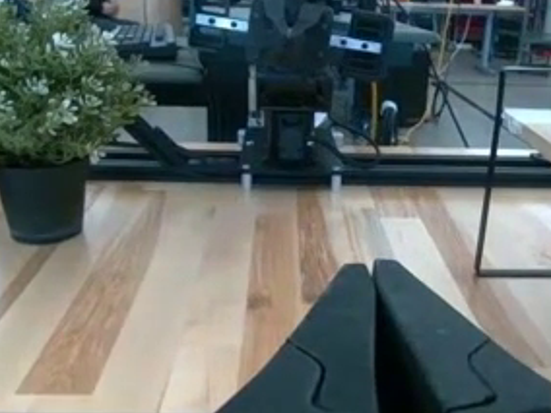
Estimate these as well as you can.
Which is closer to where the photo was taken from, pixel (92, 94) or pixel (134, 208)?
pixel (92, 94)
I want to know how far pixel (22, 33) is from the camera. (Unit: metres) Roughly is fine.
0.52 metres
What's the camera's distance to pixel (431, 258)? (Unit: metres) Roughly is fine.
0.58 metres
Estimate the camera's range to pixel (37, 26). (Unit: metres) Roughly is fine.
0.53 metres
